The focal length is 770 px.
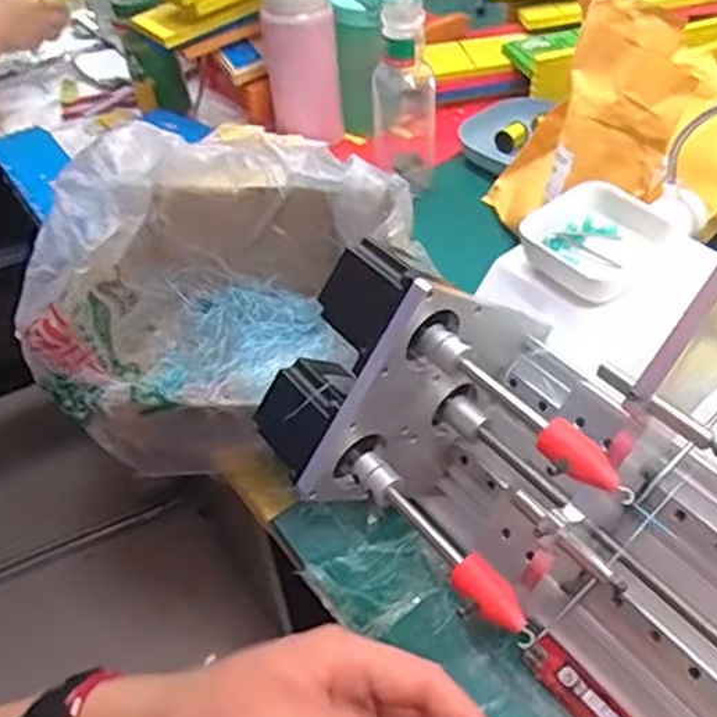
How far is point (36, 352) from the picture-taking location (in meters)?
0.544

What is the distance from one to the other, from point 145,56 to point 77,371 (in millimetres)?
500

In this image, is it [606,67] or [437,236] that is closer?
[606,67]

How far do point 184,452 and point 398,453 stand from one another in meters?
0.193

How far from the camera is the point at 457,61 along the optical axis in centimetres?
96.8

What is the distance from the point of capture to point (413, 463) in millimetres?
486

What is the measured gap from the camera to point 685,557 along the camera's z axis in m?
0.395

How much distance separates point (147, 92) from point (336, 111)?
0.254 m

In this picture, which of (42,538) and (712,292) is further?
(42,538)

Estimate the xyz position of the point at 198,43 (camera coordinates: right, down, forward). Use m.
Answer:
(-0.176, -0.345, 0.844)

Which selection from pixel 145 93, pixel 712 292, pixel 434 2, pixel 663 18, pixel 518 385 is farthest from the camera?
pixel 434 2

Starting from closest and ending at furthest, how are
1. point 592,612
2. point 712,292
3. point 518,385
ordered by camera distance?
point 712,292, point 592,612, point 518,385

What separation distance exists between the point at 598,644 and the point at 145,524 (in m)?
1.099

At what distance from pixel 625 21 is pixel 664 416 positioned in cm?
38.1

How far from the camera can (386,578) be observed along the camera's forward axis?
20.56 inches

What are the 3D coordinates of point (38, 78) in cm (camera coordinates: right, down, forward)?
(-46.4, -40.6, 112.6)

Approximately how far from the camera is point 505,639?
482 mm

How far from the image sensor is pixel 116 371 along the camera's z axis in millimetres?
602

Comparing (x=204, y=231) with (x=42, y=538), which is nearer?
(x=204, y=231)

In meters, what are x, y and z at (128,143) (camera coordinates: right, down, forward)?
(-0.174, -0.162, 0.587)

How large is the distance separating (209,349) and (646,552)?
0.375m

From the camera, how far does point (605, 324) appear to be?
49.3cm

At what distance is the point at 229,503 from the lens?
4.371 feet
